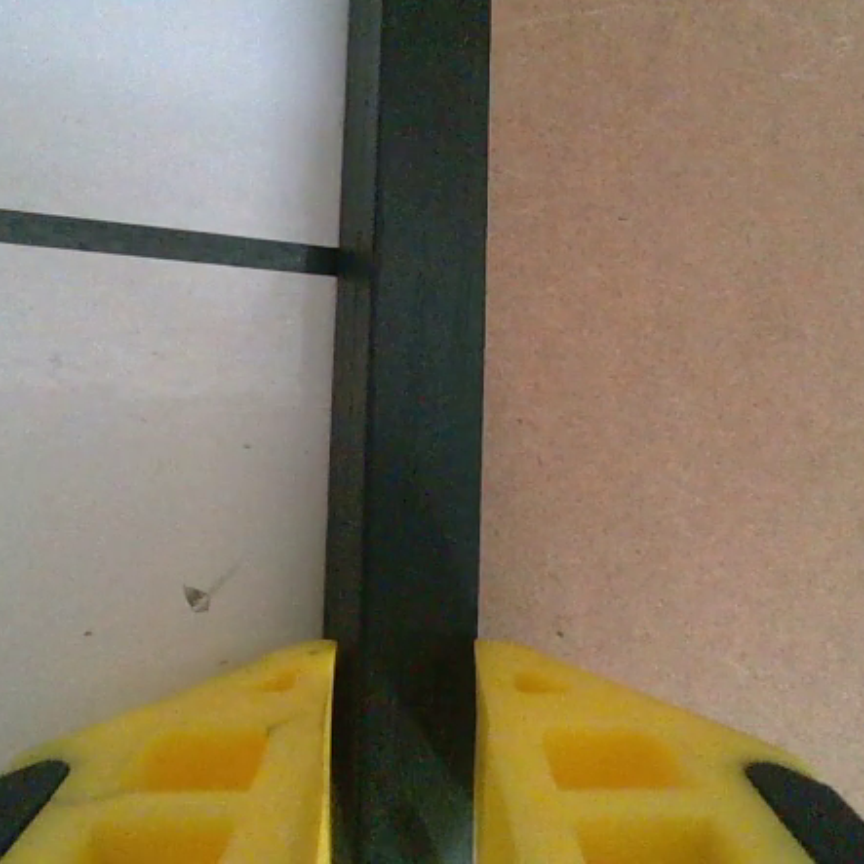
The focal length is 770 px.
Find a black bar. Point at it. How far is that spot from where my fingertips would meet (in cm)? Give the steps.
Where the fingertips would meet: at (401, 681), depth ≈ 9.4 cm
Black bar: at (408, 336), depth ≈ 9.0 cm
Forward = object depth − fingertip depth = 9.0 − 9.4 = -0.4 cm
Right of the fingertips ≈ 0.1 cm
Down from the fingertips ≈ -4.2 cm
Total distance = √(forward² + right² + down²) = √((-0.4)² + 0.1² + (-4.2)²) = 4.2 cm
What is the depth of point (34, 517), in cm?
8.8
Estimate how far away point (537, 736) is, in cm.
6.9
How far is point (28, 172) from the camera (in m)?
0.091
